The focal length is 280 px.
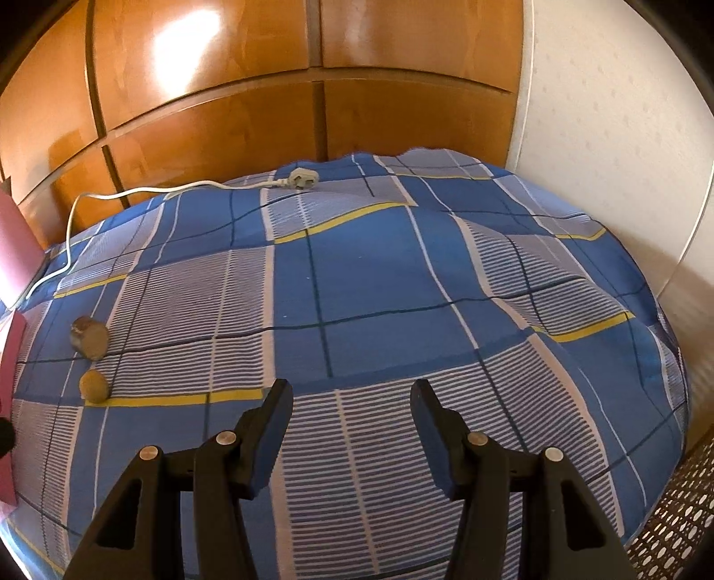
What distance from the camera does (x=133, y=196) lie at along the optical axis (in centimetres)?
35.9

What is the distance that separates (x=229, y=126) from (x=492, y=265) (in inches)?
16.83

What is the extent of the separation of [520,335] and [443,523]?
0.131 meters

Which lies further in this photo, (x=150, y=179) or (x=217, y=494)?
(x=150, y=179)

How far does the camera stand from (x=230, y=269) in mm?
230

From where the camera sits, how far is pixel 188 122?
1.008 ft

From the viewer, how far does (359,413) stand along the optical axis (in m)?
0.144

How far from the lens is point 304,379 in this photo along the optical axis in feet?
0.521

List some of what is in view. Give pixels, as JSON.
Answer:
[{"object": "white cable", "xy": [167, 190]}, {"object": "yellow fruit", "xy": [94, 386]}]

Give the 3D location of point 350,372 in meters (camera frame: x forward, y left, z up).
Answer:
(0.161, 0.000, -0.036)

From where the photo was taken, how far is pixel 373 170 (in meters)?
0.371

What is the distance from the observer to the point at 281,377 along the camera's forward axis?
15.9 centimetres

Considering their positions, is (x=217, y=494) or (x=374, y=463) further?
(x=374, y=463)

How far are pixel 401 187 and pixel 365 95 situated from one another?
0.628 ft

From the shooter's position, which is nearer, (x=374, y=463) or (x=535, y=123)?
(x=374, y=463)

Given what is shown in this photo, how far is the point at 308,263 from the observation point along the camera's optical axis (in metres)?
0.232

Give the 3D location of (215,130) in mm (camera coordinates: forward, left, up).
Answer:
(333, 219, 294)

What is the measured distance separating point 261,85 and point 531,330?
469 mm
